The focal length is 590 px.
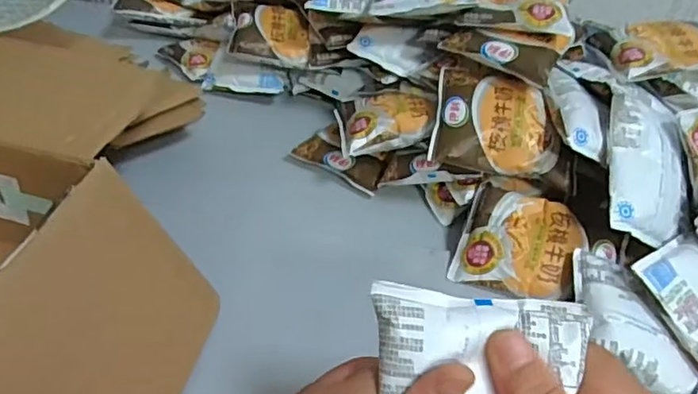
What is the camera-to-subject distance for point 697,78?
0.529 metres

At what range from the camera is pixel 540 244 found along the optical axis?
1.565 feet

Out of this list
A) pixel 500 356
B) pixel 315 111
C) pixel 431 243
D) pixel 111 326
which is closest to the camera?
pixel 500 356

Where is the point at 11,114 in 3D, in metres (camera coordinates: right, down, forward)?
(-0.235, -0.057, 0.410)

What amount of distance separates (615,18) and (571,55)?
0.267 m

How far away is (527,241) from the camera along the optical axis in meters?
0.480

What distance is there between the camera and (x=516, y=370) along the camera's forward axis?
24.5 cm

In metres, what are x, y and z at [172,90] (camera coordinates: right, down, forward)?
(-0.182, -0.109, 0.607)

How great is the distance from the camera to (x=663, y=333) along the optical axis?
420 mm

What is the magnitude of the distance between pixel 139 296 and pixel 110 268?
0.027 meters

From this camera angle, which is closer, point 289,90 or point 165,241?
point 165,241

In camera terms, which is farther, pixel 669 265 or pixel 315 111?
pixel 315 111

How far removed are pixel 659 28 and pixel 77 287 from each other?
529 millimetres

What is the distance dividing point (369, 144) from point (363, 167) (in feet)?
0.149

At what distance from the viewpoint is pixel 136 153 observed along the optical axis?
562 mm

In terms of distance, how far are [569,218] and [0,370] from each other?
1.349 feet

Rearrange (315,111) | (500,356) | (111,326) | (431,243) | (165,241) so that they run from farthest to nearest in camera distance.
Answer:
(315,111), (431,243), (165,241), (111,326), (500,356)

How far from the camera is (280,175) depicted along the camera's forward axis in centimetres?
57.6

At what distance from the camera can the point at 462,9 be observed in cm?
53.6

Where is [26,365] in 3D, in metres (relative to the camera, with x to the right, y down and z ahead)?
(-0.166, 0.087, 0.303)

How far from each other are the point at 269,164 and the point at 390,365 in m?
0.373

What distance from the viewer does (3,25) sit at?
49.6 cm

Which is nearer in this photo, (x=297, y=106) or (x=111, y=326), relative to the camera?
(x=111, y=326)
